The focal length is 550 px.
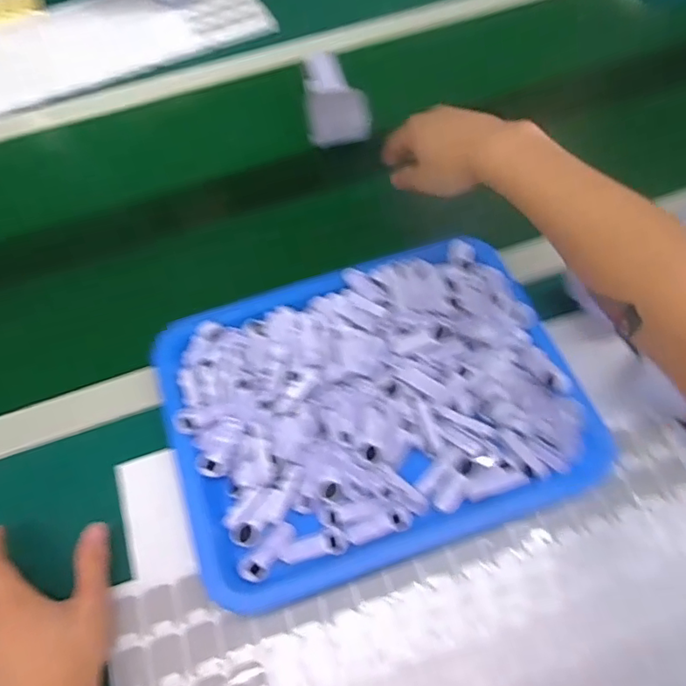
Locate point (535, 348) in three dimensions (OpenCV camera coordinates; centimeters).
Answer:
(16.4, 0.5, 46.5)

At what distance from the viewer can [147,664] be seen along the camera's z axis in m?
0.382

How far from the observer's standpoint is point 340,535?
41.5 cm

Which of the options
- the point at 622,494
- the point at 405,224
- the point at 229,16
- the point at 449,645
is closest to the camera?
the point at 449,645

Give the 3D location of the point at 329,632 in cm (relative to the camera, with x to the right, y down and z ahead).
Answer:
(-1.0, 21.4, 38.7)

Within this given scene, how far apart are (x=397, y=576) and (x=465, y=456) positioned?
0.108 meters

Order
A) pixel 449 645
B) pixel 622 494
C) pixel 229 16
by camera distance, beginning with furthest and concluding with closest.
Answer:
pixel 229 16 > pixel 622 494 > pixel 449 645

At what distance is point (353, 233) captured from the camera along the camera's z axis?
0.747 m

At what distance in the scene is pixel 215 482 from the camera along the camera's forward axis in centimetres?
43.2

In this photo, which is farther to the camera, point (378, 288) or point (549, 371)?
point (378, 288)

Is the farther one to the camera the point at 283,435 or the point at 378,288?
the point at 378,288

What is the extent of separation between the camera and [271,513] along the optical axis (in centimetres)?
42.2

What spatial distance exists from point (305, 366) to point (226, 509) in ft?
0.437

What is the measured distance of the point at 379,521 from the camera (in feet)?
1.382

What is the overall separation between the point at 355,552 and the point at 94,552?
19.9 centimetres

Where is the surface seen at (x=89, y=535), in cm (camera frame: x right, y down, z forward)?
(-19.6, 14.9, 41.2)

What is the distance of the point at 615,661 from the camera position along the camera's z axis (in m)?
0.365

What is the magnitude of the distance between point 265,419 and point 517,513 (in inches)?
8.57

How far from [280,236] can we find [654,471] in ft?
1.722

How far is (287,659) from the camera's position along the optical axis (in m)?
0.379

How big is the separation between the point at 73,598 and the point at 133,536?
0.209ft

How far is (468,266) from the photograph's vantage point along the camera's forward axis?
1.659 ft
